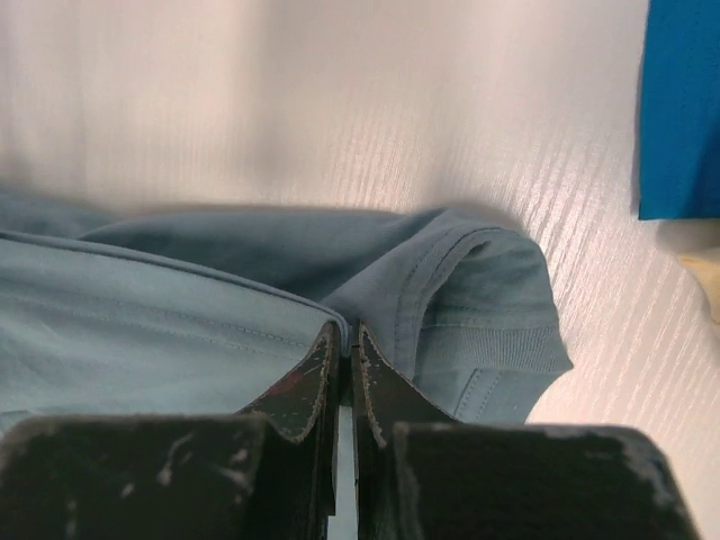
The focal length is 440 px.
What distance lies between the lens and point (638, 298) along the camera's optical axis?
16.1 centimetres

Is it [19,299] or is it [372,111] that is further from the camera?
[19,299]

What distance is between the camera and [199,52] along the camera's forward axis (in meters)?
0.168

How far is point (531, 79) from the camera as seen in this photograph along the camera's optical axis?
0.485 feet

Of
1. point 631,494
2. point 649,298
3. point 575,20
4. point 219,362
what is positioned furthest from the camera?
point 219,362

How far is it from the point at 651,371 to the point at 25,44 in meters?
0.286

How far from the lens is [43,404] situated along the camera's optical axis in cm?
20.6

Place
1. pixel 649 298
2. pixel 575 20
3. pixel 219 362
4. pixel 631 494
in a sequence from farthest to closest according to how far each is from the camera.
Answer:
1. pixel 219 362
2. pixel 649 298
3. pixel 575 20
4. pixel 631 494

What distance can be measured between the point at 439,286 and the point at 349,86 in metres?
0.080

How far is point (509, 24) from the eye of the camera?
14.4 cm

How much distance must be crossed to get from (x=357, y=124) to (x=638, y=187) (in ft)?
0.333

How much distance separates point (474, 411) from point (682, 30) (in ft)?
0.489

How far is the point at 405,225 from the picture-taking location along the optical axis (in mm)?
167

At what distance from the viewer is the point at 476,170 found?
0.160m

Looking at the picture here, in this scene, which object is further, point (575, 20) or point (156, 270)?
point (156, 270)

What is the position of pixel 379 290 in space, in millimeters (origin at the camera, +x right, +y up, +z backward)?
(7, -6, -154)

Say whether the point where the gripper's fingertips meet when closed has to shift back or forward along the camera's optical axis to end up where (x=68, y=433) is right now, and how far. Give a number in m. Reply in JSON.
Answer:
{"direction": "back", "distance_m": 0.116}

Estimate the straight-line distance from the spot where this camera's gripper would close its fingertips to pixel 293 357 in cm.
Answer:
3.7

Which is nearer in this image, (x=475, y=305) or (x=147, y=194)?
(x=475, y=305)

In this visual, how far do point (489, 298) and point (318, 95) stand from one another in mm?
99

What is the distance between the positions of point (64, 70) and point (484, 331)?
20.2 centimetres

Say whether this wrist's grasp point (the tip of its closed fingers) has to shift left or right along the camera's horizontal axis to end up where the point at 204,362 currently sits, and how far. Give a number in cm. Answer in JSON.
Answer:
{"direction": "left", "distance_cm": 6.1}

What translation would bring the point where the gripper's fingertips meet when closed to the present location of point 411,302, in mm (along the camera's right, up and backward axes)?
(22, 10, -7)

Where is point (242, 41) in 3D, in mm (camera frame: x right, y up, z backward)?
(-44, 87, -164)

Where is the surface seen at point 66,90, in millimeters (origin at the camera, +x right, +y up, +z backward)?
(-124, 78, -185)

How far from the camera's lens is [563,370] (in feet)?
0.558

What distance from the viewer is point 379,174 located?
6.62 inches
